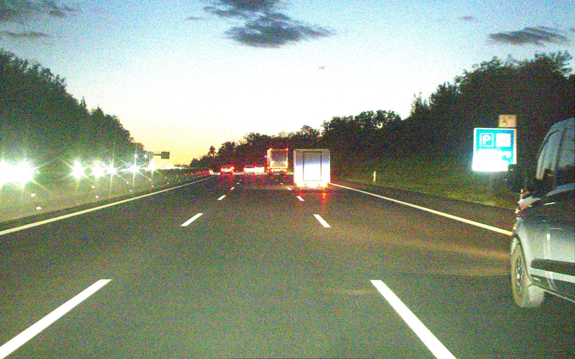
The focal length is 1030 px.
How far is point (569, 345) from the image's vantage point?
8.74 meters

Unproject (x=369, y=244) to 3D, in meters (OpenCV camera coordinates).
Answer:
(1.60, 1.29, 19.50)

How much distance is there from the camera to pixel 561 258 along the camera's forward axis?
9.62 meters

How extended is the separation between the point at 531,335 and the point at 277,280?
4.66m

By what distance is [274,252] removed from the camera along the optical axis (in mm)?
17498

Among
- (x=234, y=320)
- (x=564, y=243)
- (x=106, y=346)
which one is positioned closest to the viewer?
(x=106, y=346)

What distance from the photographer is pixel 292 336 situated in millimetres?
9012

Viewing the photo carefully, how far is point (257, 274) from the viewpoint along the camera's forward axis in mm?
14070

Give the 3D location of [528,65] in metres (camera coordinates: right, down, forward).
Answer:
(18.45, -8.37, 78.04)

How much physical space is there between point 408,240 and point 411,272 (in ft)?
18.8

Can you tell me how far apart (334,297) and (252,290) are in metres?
1.10

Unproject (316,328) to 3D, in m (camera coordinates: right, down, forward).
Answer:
(0.28, 1.41, 9.53)

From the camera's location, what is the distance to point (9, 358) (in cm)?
797

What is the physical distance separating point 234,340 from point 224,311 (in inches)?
65.4

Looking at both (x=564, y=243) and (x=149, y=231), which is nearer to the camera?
(x=564, y=243)

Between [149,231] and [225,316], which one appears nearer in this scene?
[225,316]

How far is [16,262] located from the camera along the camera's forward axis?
15.4 metres

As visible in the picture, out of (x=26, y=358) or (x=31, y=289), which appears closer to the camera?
(x=26, y=358)

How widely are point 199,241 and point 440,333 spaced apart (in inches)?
423

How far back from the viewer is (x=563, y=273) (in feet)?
31.0

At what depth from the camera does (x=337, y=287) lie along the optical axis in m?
12.8

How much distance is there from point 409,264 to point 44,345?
8056 mm

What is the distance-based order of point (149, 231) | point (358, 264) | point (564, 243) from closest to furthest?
point (564, 243) < point (358, 264) < point (149, 231)
